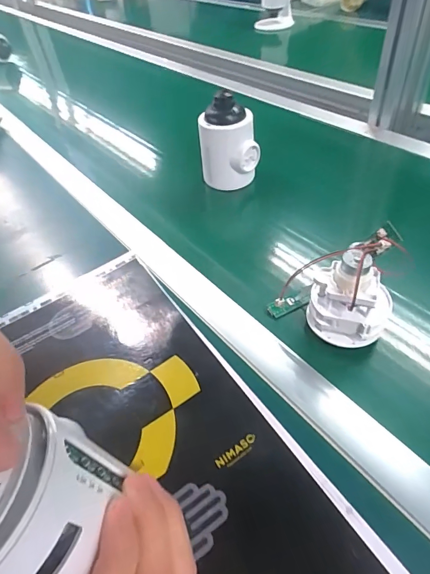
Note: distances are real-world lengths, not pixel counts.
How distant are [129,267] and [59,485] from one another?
0.321 meters

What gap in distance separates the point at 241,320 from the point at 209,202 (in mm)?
274

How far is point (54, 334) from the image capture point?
0.395 meters

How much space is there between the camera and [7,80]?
4.339 feet

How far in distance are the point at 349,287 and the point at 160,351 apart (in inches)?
7.25

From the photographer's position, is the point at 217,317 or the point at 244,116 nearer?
the point at 217,317

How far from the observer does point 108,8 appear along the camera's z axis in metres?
1.954

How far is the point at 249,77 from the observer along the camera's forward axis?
0.949m

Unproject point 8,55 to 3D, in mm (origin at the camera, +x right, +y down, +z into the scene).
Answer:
(-696, -777, 1263)

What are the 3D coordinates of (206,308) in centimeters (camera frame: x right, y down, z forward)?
(-0.9, 2.3, 39.9)

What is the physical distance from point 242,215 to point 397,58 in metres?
0.325

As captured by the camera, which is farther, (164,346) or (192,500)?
(164,346)

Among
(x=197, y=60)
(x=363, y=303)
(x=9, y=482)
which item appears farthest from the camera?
(x=197, y=60)

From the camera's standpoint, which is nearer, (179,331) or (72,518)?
(72,518)

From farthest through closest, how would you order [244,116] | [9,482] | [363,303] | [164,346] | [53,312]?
[244,116] → [53,312] → [164,346] → [363,303] → [9,482]

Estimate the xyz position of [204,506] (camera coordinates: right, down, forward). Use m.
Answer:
(-0.008, 0.158, 0.269)

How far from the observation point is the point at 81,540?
0.493 feet

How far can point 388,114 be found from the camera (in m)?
0.611

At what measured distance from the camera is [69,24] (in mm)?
1574

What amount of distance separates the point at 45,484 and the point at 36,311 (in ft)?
1.038

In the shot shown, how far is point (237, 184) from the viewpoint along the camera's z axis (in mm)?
553

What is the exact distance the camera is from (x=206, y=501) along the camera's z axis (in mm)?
271

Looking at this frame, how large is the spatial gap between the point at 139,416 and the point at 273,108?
25.64 inches
